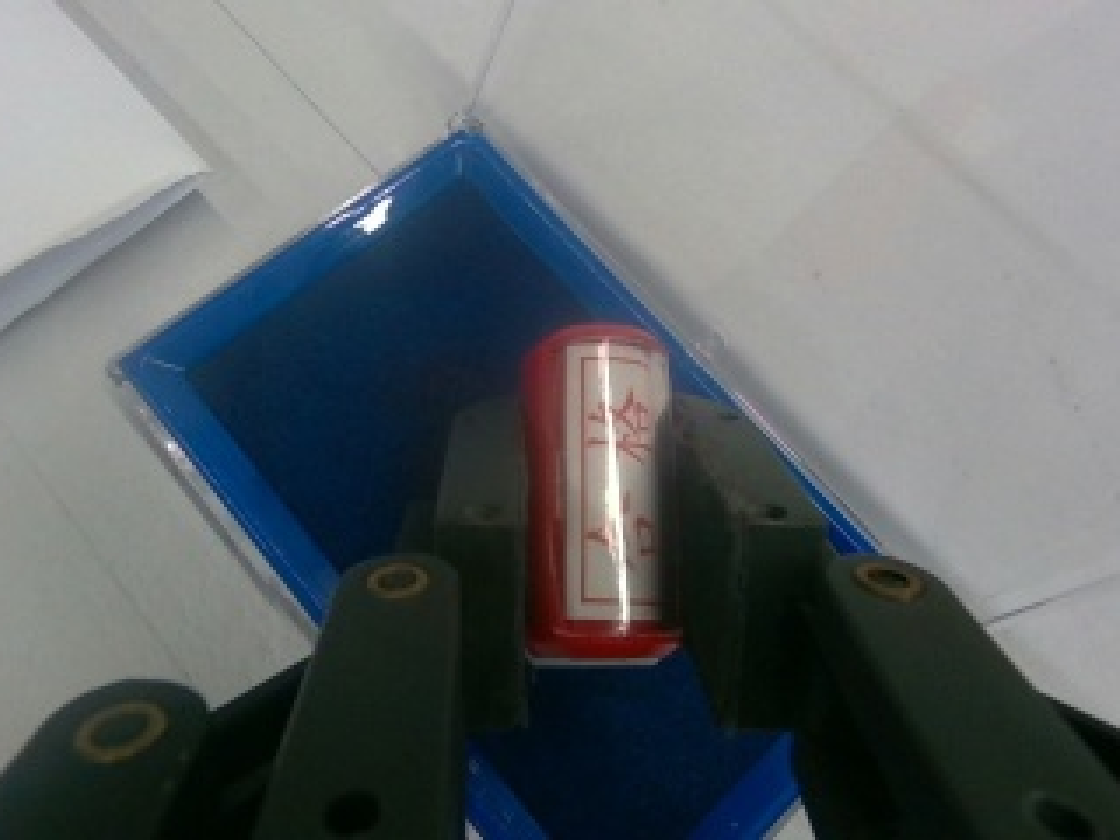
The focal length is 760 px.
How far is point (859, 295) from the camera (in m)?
0.17
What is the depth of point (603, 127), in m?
0.18
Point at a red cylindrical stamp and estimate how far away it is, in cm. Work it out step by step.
Position in the image: (596, 393)
Endpoints: (598, 326), (604, 659)
Size in the image = sqrt((604 - 598)^2 + (659 - 326)^2) = 333 px
Physical size ≈ 4.0 cm
Distance = focal length * physical size / size in the image = 760 * 4.0 / 333 = 9.1 cm
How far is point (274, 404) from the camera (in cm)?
13.7
